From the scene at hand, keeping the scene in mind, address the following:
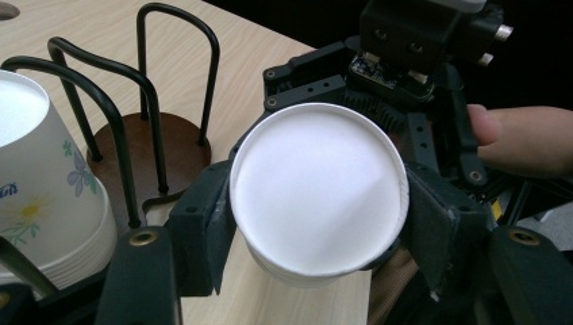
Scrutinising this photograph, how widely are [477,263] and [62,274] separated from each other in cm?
20.3

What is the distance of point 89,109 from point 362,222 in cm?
32.0

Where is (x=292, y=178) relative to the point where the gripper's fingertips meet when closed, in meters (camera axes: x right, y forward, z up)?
(-0.008, -0.030, 0.003)

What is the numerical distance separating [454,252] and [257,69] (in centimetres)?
40.1

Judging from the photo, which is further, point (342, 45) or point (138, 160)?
point (138, 160)

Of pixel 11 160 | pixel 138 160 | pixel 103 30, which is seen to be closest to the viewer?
pixel 11 160

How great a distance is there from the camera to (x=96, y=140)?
264mm

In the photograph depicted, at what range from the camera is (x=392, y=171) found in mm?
84

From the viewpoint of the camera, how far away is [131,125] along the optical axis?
0.286m

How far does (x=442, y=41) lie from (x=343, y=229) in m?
0.109

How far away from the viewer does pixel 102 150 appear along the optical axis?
25.9 centimetres

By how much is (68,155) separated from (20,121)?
0.99 inches

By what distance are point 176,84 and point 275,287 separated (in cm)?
26.5

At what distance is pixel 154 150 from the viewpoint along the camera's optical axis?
0.212m

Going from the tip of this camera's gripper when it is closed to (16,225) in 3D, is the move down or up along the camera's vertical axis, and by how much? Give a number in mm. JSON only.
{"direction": "down", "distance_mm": 20}

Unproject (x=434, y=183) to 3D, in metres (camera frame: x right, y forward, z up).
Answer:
(0.041, 0.080, -0.006)

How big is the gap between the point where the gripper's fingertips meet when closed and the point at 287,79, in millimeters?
85

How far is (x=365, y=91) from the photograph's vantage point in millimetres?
168

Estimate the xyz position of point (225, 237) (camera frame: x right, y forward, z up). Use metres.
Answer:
(-0.017, 0.083, -0.021)

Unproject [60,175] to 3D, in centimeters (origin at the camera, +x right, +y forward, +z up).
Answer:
(-10.4, 13.4, -0.6)

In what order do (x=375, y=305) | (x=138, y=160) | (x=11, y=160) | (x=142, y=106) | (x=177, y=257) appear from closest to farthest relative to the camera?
(x=177, y=257), (x=11, y=160), (x=138, y=160), (x=142, y=106), (x=375, y=305)

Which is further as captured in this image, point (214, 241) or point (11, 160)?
point (11, 160)

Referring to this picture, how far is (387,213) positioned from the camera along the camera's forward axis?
0.081 m

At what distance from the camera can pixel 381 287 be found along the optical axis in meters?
0.314

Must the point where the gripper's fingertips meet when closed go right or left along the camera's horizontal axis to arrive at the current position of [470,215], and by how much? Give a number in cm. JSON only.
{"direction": "right", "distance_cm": 3.2}

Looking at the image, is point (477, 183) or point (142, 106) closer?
point (477, 183)

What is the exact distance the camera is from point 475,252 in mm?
68
